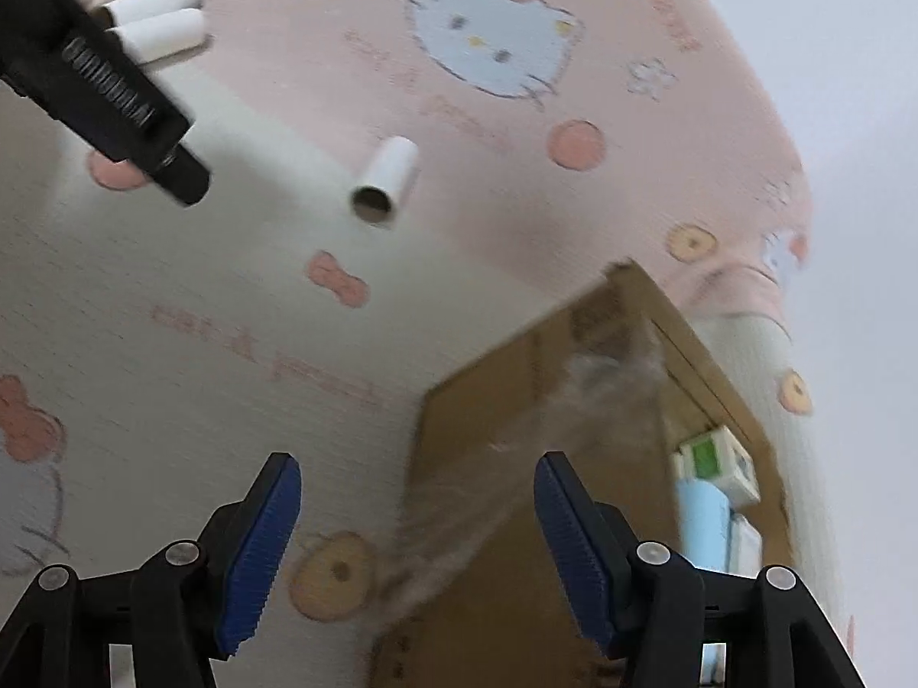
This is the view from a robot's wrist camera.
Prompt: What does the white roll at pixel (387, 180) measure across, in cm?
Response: 5 cm

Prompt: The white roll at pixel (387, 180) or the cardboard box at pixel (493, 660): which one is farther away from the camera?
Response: the white roll

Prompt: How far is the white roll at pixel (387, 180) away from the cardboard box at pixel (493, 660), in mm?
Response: 413 mm

